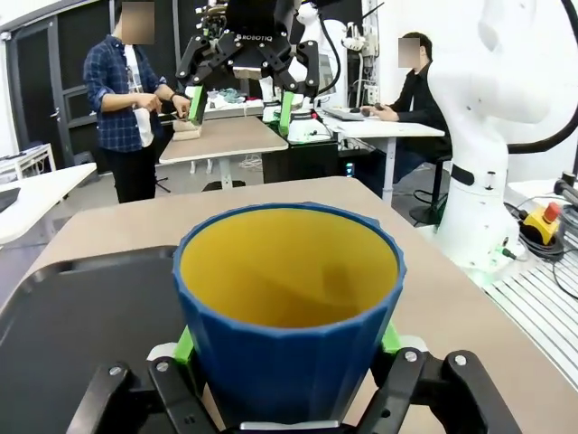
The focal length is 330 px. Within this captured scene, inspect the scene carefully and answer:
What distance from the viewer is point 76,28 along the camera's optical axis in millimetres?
3283

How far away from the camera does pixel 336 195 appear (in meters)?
0.585

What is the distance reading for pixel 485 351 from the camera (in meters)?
0.238

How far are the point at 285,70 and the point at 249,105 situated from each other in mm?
2921

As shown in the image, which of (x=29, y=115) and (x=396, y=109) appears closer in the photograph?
(x=396, y=109)

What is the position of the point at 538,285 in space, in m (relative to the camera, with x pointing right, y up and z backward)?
(0.492, -0.123, -0.500)

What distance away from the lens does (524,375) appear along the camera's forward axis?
20.3 centimetres

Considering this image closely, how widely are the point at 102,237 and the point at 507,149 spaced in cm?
73.3

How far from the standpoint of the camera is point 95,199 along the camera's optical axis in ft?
10.825

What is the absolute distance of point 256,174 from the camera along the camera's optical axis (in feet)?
10.293

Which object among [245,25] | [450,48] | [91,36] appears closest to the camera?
[245,25]

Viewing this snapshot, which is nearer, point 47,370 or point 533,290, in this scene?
point 47,370

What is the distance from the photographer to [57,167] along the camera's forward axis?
4.038 metres

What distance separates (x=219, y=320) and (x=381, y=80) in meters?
4.665

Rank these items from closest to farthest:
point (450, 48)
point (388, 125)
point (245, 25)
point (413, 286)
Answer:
point (245, 25) → point (413, 286) → point (388, 125) → point (450, 48)

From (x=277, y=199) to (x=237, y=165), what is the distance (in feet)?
9.556

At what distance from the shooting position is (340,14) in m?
3.715

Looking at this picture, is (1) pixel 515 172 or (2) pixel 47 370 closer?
(2) pixel 47 370

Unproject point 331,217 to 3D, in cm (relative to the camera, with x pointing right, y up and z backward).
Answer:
(1.8, 0.2, -13.2)

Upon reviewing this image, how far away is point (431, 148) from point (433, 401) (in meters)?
2.376

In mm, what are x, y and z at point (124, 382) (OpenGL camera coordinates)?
(-51, -50, -85)

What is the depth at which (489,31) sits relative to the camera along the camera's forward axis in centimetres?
42.1

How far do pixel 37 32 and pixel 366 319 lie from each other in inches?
214.13
